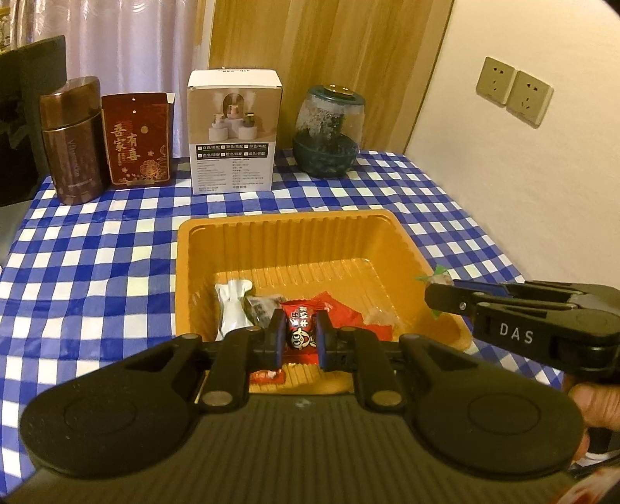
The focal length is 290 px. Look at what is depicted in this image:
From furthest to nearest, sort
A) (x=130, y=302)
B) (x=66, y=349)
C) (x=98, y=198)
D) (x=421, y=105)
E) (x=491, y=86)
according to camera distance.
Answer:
(x=421, y=105) > (x=491, y=86) > (x=98, y=198) > (x=130, y=302) > (x=66, y=349)

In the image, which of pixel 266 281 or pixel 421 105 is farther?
pixel 421 105

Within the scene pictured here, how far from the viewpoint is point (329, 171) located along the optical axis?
0.525 metres

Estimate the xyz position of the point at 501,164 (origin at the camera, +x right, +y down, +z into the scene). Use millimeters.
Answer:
(394, -161, 458)

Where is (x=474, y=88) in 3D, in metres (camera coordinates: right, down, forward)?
(0.367, -0.336, 0.470)

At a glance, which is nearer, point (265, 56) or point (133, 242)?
point (133, 242)

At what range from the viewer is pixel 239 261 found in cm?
34.6

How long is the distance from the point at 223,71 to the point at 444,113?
1.620 feet

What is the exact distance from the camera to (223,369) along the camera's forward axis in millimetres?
72

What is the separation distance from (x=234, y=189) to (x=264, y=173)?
5.7 cm

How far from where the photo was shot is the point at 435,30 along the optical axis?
0.477 meters

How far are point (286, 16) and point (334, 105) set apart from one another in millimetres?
197

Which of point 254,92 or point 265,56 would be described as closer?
point 254,92

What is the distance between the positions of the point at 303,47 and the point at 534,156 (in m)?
0.475

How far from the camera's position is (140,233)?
0.362m

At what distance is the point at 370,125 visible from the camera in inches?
24.61

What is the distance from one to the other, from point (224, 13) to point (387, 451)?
548 millimetres

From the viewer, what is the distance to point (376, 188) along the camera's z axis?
0.551 m

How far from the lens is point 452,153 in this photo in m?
0.576

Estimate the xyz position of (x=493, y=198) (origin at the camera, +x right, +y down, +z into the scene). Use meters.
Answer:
(0.389, -0.095, 0.493)

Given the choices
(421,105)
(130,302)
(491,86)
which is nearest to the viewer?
(130,302)

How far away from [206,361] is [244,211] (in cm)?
36.0

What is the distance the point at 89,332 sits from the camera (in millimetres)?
241
